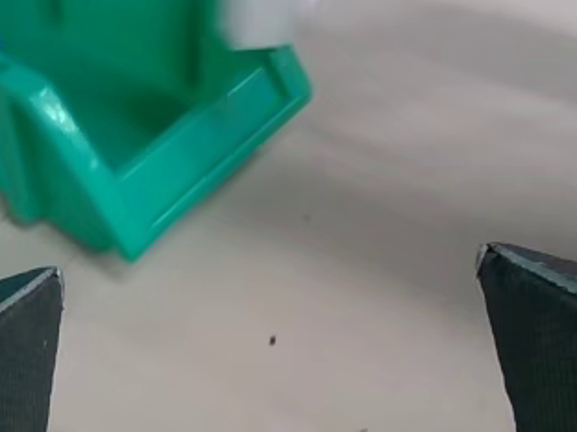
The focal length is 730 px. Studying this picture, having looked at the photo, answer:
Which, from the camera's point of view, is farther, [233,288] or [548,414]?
[233,288]

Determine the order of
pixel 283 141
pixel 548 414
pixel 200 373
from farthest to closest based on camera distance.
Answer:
pixel 283 141 > pixel 200 373 > pixel 548 414

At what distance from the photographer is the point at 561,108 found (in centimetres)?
36.2

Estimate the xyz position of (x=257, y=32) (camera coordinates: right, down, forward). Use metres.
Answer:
(-0.011, -0.062, 0.248)

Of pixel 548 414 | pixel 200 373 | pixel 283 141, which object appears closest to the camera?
pixel 548 414

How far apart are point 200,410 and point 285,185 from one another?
111mm

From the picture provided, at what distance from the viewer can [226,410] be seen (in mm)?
228

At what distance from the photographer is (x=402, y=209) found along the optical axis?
11.88 inches

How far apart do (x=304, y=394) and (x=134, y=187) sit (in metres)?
0.09

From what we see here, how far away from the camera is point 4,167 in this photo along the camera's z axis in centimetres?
26.3

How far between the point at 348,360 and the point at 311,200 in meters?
0.08

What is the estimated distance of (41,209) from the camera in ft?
0.90

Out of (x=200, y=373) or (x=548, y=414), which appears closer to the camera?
(x=548, y=414)

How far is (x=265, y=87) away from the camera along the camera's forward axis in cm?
30.0

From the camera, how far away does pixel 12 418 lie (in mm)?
74

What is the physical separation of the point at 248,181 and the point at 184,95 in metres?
0.06

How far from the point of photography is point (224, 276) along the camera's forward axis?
0.881ft

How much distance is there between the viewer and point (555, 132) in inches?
13.69

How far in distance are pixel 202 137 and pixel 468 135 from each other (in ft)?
0.43

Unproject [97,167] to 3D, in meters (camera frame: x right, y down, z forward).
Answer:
(-0.065, -0.017, 0.241)

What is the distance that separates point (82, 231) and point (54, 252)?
0.043 ft

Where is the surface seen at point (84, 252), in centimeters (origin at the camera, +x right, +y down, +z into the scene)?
(-7.7, 1.4, 27.0)
